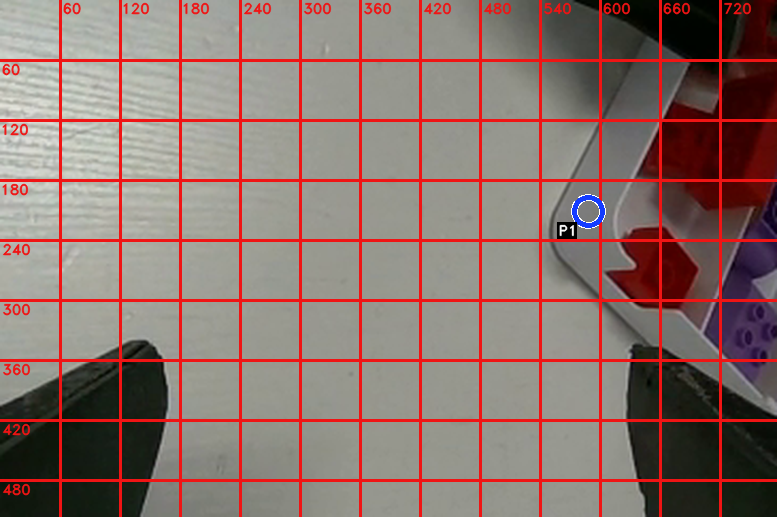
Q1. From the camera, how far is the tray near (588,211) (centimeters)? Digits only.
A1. 35.8

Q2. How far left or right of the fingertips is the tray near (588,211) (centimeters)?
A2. right: 7.5

